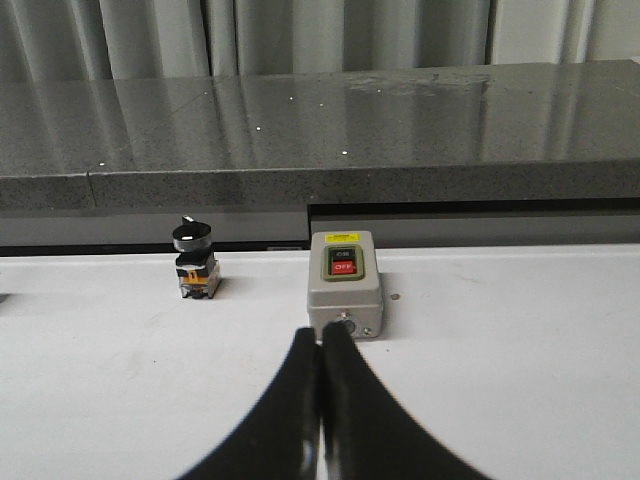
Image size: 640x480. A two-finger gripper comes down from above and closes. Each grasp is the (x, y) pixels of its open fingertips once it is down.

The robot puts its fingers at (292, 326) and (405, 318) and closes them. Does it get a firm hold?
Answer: No

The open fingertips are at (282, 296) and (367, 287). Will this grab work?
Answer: No

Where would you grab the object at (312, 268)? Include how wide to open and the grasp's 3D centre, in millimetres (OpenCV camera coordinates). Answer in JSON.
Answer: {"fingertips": [[298, 286], [388, 284]], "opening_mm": 79, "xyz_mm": [23, 50, 431]}

